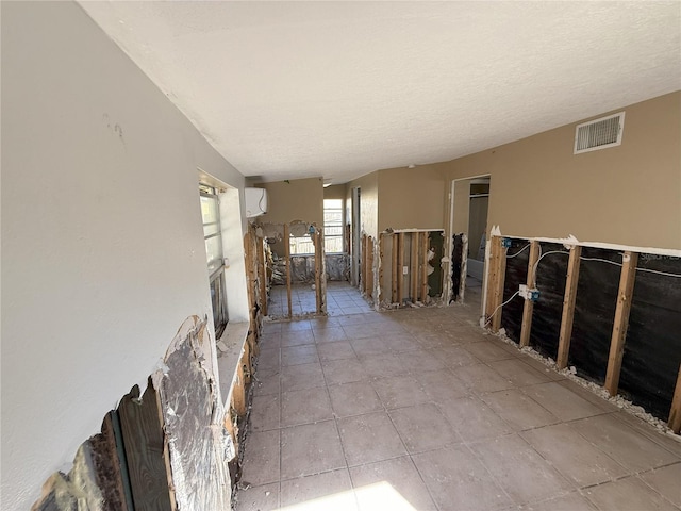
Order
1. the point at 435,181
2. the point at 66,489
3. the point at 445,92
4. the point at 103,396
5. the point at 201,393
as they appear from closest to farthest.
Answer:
the point at 66,489 < the point at 103,396 < the point at 201,393 < the point at 445,92 < the point at 435,181

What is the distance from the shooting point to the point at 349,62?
3.62 ft

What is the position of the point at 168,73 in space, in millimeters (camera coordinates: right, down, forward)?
(-585, -618, 952)

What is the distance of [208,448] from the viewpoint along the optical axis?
1.40 metres

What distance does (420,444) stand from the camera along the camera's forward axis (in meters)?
2.30

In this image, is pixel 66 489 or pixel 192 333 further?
pixel 192 333

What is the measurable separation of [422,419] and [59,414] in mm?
2697

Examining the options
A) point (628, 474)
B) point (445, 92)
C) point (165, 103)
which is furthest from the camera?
point (628, 474)

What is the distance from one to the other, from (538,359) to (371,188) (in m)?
3.73

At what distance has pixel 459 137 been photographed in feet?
9.67

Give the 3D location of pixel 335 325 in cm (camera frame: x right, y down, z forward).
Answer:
(-8, 117, 468)

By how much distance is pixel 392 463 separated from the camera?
2.14 meters

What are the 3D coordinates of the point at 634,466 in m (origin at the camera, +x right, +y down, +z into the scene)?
(2.14, 1.53, 2.03)

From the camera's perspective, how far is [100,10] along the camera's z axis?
2.08 feet

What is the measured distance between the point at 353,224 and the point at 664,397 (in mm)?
5671

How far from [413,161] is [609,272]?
279 centimetres

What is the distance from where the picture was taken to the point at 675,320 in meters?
2.24

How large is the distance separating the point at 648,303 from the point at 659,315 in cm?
11

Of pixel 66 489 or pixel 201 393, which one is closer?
pixel 66 489

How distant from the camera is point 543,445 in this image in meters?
2.24

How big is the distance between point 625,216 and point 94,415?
3653mm

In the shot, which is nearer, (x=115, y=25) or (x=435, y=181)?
(x=115, y=25)

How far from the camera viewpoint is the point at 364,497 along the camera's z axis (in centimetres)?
190
